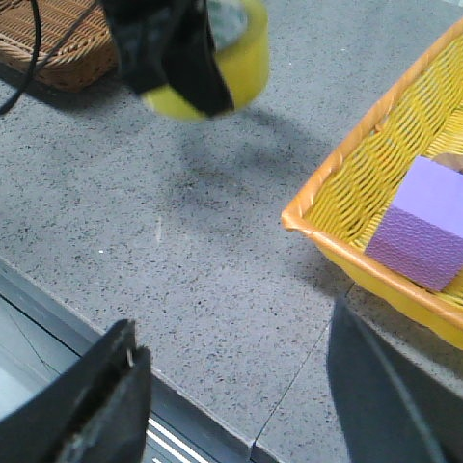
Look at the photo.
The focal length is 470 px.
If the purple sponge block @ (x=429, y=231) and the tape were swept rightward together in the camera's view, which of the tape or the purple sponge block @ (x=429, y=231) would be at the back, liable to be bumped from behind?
the tape
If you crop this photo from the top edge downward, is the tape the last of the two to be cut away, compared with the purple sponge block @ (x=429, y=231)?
no
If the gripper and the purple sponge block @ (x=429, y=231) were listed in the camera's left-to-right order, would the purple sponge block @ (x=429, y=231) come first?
no
